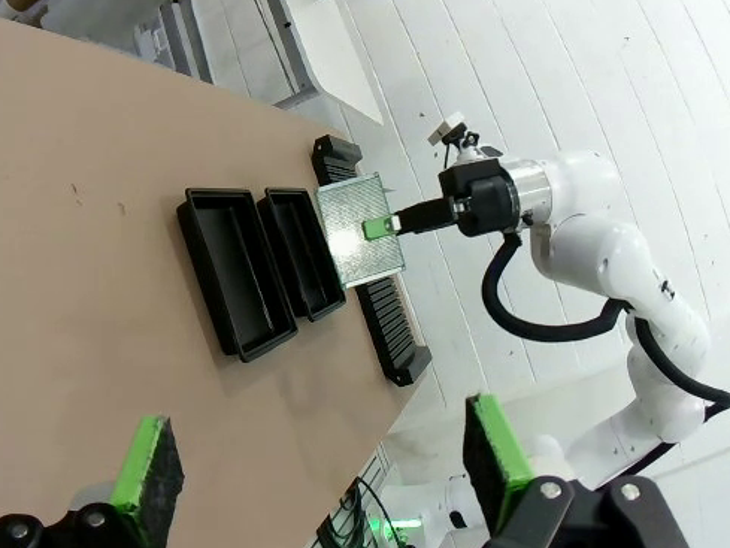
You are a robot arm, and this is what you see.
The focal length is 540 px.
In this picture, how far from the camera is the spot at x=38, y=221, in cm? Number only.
36.7

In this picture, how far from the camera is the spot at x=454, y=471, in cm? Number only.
220.9

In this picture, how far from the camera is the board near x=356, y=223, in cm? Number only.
60.3

